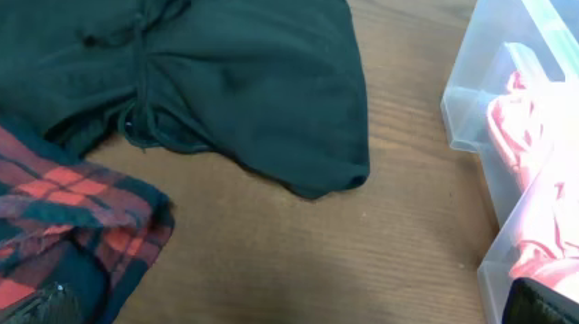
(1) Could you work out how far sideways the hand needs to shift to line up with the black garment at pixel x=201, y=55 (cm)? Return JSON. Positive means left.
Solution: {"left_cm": 5}
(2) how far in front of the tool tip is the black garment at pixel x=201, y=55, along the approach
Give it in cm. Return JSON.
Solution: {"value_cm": 21}
